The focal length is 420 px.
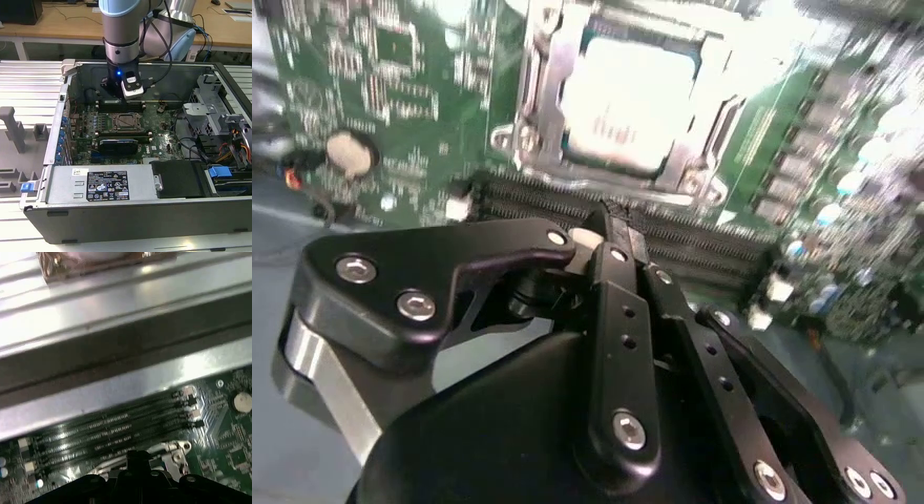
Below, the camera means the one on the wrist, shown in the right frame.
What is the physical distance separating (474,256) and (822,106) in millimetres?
135

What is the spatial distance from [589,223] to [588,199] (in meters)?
0.037

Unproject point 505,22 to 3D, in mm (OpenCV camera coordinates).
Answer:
(-29, -82, 150)

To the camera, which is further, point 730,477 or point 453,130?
point 453,130

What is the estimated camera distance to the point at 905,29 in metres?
0.134

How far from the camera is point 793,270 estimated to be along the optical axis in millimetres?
178

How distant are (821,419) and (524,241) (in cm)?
7.9

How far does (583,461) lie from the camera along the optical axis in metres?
0.061

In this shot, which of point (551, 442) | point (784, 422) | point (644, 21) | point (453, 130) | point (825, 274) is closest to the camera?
point (551, 442)

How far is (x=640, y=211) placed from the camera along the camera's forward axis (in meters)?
0.188

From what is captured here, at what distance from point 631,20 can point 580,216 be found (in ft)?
0.274

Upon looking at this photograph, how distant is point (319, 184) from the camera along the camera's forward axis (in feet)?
0.661

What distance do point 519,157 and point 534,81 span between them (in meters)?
0.033

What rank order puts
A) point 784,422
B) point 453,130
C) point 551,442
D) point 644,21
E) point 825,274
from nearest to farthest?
point 551,442
point 784,422
point 644,21
point 453,130
point 825,274

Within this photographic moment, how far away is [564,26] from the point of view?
14.2 centimetres

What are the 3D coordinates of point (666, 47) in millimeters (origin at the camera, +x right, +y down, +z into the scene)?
(28, -70, 142)

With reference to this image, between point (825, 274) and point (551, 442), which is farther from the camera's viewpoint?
point (825, 274)

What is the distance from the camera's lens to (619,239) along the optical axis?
0.446 ft

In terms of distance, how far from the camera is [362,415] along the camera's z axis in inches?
2.44

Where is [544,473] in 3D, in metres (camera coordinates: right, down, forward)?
(-0.006, 0.031, 0.058)

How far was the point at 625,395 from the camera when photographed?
68 millimetres

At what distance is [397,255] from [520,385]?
0.033 m

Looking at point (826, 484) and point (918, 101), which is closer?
point (826, 484)
